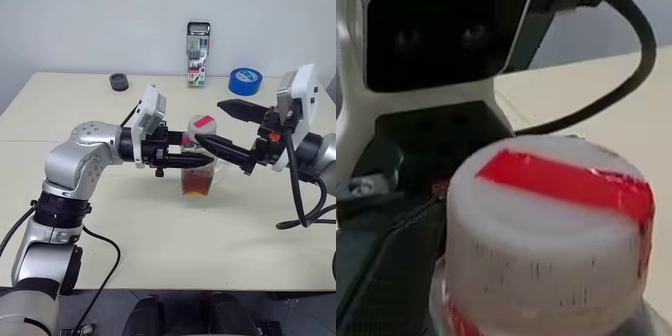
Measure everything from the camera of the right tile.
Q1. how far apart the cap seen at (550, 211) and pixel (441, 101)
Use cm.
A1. About 7.6 centimeters, straight-line.

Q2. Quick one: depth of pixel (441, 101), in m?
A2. Its depth is about 0.168 meters.

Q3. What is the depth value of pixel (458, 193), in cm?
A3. 10.5 centimeters, roughly.

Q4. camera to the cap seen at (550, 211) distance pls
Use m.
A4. The camera is 0.102 meters from the cap seen at (550, 211).

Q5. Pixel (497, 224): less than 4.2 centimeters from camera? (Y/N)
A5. N

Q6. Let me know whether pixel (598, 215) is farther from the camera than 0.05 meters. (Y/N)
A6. Y

